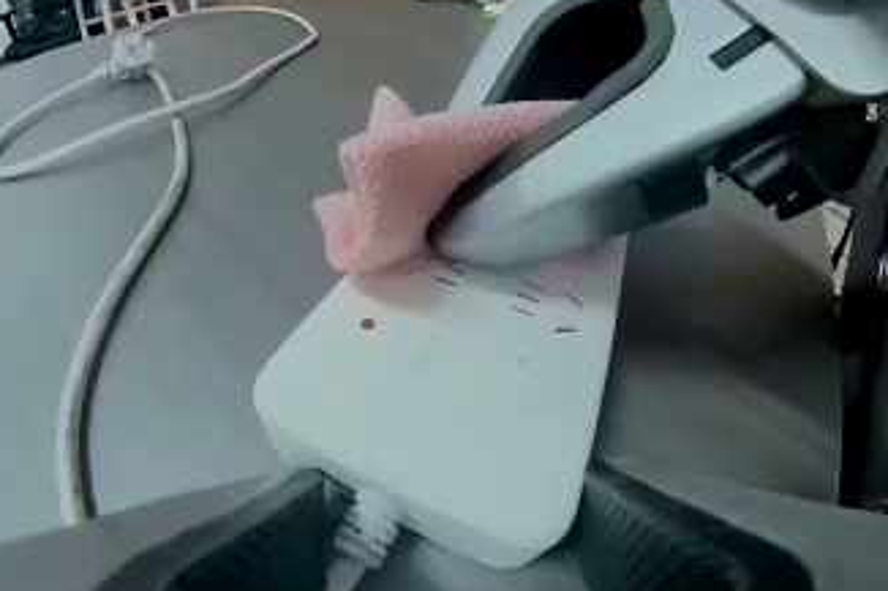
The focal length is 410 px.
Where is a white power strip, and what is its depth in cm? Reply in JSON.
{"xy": [442, 388], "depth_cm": 10.0}
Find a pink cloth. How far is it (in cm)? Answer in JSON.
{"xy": [412, 162], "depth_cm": 11.0}
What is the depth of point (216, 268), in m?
0.16
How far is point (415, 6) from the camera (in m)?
0.62
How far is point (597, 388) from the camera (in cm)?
10.8
